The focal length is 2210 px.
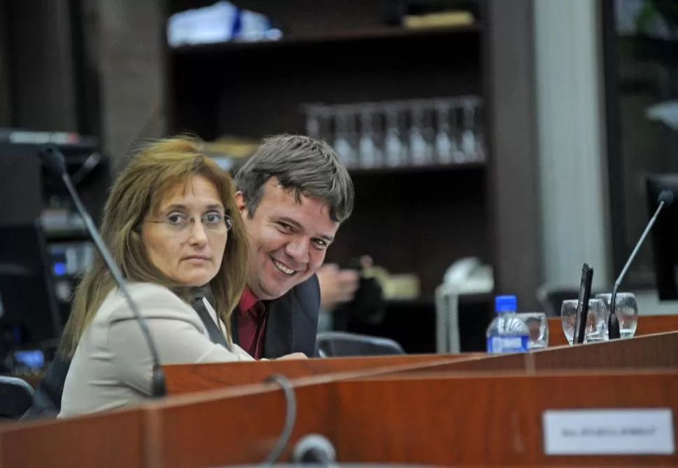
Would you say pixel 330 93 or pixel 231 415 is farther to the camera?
pixel 330 93

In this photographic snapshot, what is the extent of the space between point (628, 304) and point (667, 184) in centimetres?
62

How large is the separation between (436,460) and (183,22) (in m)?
6.84

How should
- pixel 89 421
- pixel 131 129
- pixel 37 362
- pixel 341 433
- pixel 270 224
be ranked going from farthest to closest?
pixel 131 129
pixel 37 362
pixel 270 224
pixel 341 433
pixel 89 421

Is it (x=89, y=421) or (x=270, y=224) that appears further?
(x=270, y=224)

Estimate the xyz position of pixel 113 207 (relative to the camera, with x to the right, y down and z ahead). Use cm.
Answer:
(-39, -5, 383)

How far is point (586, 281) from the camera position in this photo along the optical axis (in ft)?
14.1

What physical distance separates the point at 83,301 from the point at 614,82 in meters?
5.15

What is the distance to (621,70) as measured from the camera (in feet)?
28.5

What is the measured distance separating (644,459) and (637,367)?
1741mm

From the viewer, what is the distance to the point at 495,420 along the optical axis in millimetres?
2252

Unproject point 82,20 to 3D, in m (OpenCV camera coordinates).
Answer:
(-1.07, -0.89, 9.27)

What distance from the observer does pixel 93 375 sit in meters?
3.29

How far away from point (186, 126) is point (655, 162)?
1.93 meters

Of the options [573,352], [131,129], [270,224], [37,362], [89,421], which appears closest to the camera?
[89,421]

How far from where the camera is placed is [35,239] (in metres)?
6.50

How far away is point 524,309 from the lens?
8.20 m

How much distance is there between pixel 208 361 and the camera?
3191 millimetres

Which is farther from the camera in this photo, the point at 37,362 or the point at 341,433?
the point at 37,362

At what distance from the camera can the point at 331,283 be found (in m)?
5.79

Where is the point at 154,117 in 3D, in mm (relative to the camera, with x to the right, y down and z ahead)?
(-748, -471, 8961)

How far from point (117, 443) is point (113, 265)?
1.06 metres

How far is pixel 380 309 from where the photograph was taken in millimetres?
8156
